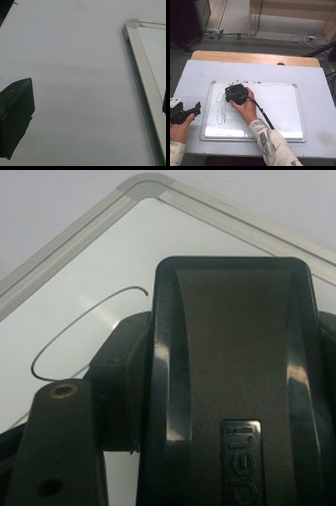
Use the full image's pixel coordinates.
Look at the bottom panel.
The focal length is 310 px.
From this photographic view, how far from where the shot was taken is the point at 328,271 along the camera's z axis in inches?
5.40

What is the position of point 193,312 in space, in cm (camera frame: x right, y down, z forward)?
(0.7, -0.7, 8.5)

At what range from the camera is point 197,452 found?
2.72 inches

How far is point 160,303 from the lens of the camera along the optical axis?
0.289 ft

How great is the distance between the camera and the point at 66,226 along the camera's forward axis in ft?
0.621

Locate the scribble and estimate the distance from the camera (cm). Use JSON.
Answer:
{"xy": [67, 327], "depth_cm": 14.7}

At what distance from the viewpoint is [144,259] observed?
0.159 meters

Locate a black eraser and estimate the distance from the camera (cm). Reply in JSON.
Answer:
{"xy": [231, 365], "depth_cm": 7.7}

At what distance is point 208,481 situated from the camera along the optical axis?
0.217 feet

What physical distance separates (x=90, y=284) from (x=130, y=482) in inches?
3.77

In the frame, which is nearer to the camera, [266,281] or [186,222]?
[266,281]

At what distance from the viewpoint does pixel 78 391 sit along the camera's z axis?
71mm

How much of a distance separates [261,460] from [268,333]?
0.032 meters

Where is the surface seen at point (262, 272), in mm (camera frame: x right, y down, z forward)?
(28, -19, 86)

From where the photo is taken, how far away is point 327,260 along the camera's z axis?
0.453 feet

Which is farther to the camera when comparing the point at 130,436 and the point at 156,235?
the point at 156,235

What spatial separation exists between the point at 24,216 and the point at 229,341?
0.173m

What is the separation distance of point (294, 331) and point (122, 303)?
0.091m
